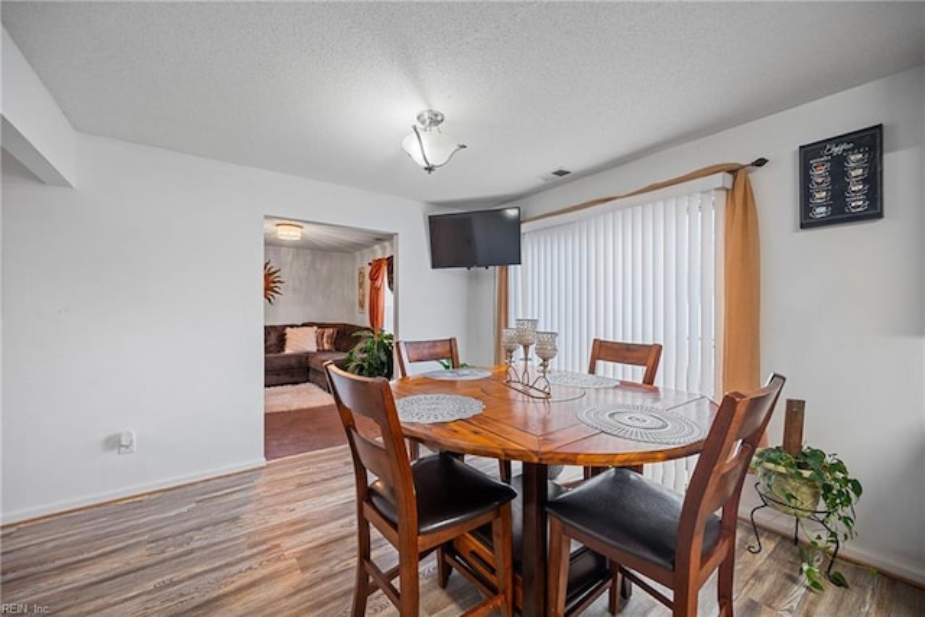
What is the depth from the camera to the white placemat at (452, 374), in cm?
198.6
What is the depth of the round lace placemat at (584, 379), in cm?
180.8
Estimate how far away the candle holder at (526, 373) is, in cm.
168.0
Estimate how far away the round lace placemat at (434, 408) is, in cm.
133.0
